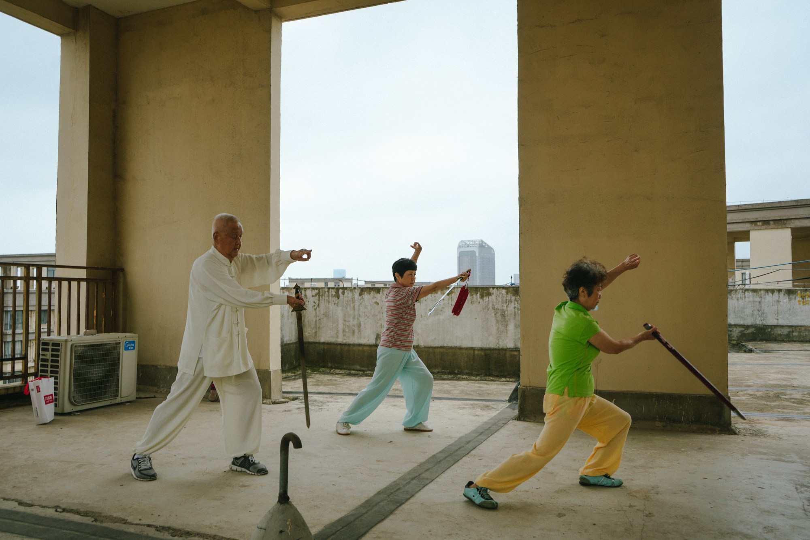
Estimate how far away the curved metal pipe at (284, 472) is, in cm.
217.6
